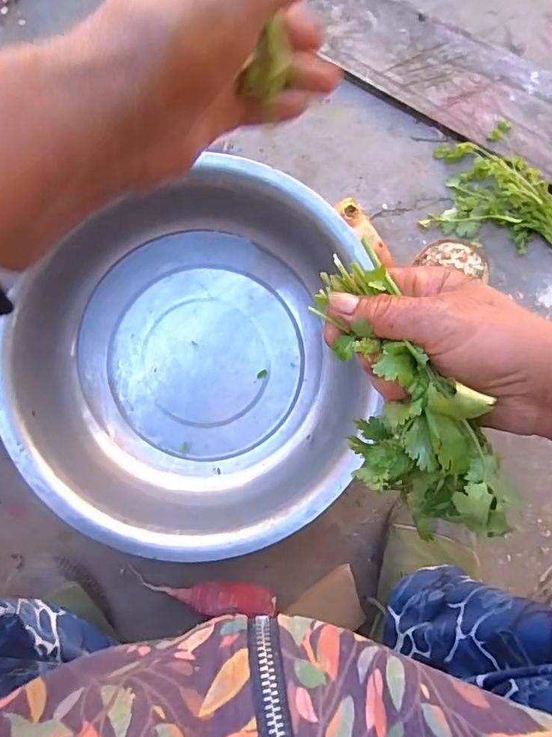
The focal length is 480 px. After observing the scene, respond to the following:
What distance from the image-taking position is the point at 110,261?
474 millimetres

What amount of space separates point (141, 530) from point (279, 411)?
177 mm

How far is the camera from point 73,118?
15.1 centimetres

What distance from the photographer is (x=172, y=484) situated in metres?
0.480

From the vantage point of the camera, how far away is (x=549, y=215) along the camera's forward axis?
48.6 cm

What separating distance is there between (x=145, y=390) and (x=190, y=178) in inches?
8.50

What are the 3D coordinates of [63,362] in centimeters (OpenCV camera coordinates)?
(-20.8, -0.6, 46.1)

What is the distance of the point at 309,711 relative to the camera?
0.174 meters

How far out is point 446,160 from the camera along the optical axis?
0.522m

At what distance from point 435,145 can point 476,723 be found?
0.531 meters

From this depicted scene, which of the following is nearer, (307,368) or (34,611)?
(34,611)

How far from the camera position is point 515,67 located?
522 millimetres

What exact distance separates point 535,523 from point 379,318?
38.7 cm

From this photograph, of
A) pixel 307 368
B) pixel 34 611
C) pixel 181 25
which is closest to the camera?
pixel 181 25

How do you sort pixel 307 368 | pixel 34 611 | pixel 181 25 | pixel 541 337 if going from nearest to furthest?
pixel 181 25
pixel 541 337
pixel 34 611
pixel 307 368

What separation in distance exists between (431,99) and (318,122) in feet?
0.416

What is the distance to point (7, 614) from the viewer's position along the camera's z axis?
246 millimetres

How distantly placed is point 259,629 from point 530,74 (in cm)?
60.3

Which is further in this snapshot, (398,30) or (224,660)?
(398,30)

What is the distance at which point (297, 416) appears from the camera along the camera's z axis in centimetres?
48.8

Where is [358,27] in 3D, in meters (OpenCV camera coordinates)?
(0.093, -0.388, 0.545)

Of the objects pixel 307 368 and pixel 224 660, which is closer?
pixel 224 660

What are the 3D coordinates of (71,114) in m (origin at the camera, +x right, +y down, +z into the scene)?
(-0.065, -0.081, 0.151)
